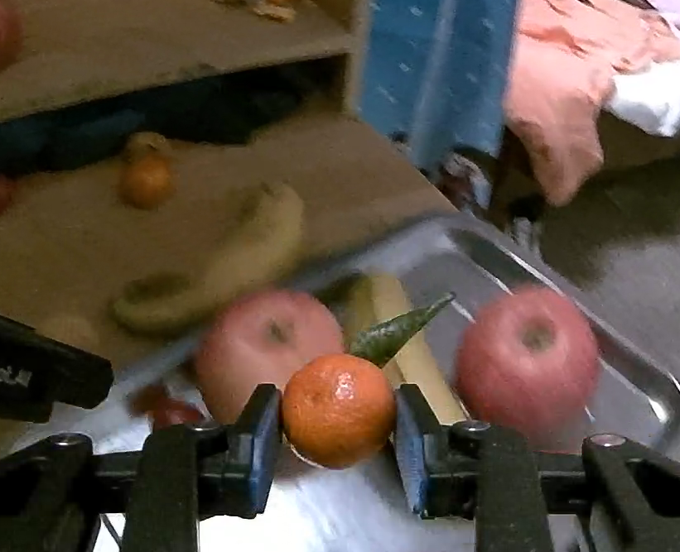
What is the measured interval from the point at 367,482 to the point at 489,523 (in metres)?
0.20

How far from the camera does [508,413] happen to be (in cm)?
24.9

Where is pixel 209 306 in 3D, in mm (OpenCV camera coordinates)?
(-62, 15, 293)

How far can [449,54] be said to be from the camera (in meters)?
0.55

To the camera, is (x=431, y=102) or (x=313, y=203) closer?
(x=313, y=203)

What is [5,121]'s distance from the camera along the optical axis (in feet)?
1.12

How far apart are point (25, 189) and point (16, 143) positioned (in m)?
0.03

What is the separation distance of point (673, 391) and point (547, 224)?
133.9cm

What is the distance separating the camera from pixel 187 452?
9.2 cm

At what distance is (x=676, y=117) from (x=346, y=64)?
1252 millimetres

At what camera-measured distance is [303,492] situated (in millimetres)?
253

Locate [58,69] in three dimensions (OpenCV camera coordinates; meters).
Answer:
(-0.183, -0.133, 0.358)

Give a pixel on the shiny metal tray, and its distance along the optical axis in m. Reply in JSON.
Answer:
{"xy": [658, 385], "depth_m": 0.289}

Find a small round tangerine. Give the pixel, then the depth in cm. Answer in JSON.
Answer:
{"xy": [336, 411], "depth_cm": 13.3}

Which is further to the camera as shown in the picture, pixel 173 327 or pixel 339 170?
pixel 339 170

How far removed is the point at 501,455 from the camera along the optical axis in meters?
0.09

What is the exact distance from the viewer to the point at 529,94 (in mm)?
1158

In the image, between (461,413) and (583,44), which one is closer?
(461,413)

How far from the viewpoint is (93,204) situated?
370mm
